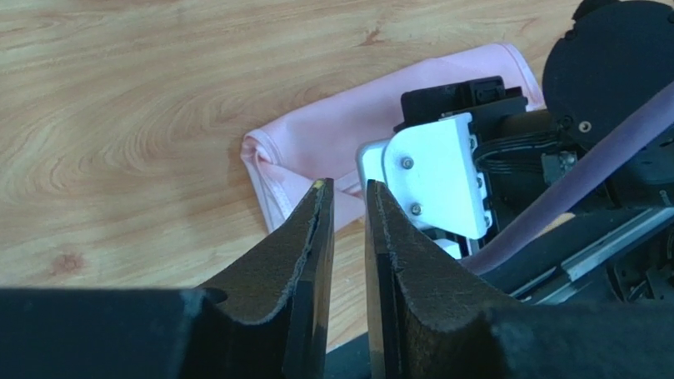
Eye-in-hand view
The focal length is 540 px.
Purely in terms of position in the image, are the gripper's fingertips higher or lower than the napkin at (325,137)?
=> In the image, the gripper's fingertips appear lower than the napkin at (325,137).
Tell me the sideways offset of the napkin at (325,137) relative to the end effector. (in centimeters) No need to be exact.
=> Roughly 2cm to the left for the napkin at (325,137).
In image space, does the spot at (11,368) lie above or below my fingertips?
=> The spot at (11,368) appears below the fingertips in the shot.
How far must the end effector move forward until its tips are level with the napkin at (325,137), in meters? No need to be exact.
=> Still 0.16m.
